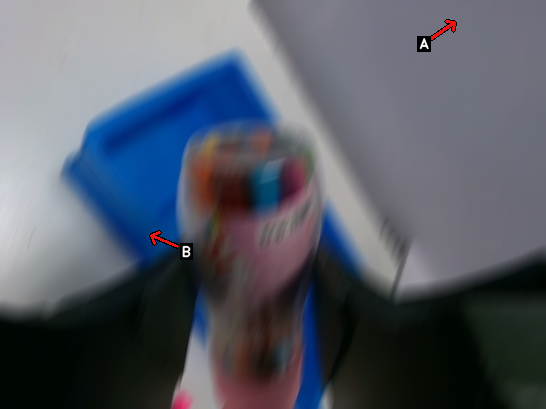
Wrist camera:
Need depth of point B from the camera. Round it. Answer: 26 centimeters from the camera.
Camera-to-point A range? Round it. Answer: That's 46 centimeters.
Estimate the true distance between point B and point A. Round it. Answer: Approximately 49 centimeters.
